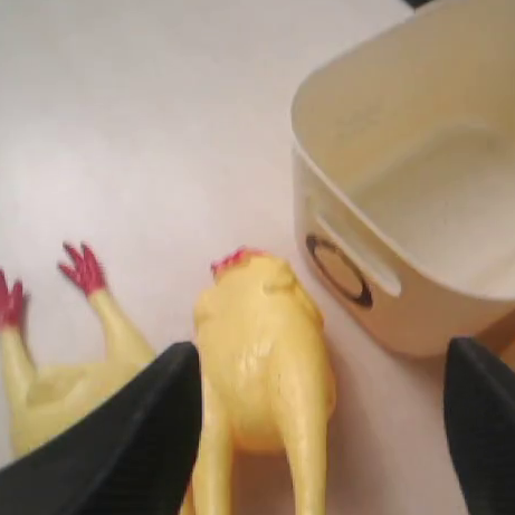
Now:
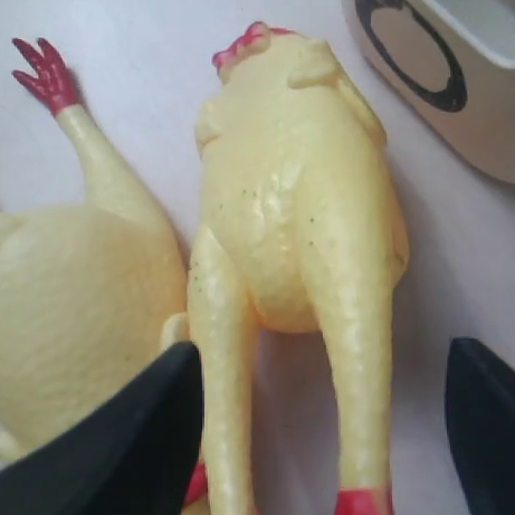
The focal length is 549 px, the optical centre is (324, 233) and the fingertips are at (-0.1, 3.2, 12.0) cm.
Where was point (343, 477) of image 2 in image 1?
out of view
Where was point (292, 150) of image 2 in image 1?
[265, 330]
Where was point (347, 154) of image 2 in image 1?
[301, 335]
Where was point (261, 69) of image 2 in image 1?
[244, 278]
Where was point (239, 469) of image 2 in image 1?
out of view
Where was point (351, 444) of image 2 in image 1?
[303, 507]
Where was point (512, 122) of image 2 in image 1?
[398, 320]
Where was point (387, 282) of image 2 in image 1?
[324, 415]
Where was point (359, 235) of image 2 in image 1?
[308, 385]
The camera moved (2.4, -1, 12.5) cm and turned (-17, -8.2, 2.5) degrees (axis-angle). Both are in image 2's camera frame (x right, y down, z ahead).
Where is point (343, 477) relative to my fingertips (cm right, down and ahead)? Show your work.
Same point in image 1: out of view, so can't triangulate
Estimated depth ≈ 14.0 cm
Right of the camera = (x − centre x) × depth ÷ focal length = (343 − 324) × 14.0 ÷ 549 = 0.5 cm
Down from the camera = (y − centre y) × depth ÷ focal length = (477 − 233) × 14.0 ÷ 549 = 6.2 cm
From the fingertips = (right, down, depth) − fingertips = (0.5, 6.2, 14.0) − (-0.1, 3.2, 12.0) = (0.6, 3.0, 2.0) cm
Is that point where the fingertips would close? no
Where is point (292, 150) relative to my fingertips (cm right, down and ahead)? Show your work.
Same point in image 1: (265, 330)
Lens distortion: small
With the camera's turn undone = (265, 330) rotated by (17, 8.2, -2.5) degrees = (345, 166)
Parallax in x = 345 − 292 = 53 px
Pixels from centre = 345 − 324 = 21 px
Depth = (focal length × move right − pixels from centre × move ahead) ÷ parallax = (549 × 2.4 − 21 × 12.5) ÷ 53 = (1317.6 − 262.5) ÷ 53 = 1055.1 ÷ 53 = 19.9 cm
Right of the camera = (x − centre x) × depth ÷ focal length = (292 − 324) × 19.9 ÷ 549 = -1.2 cm
Down from the camera = (y − centre y) × depth ÷ focal length = (150 − 233) × 19.9 ÷ 549 = -3.0 cm
From the fingertips = (right, down, depth) − fingertips = (-1.2, -3.0, 19.9) − (-0.1, 3.2, 12.0) = (-1.1, -6.2, 7.9) cm
Is that point where the fingertips would close? no
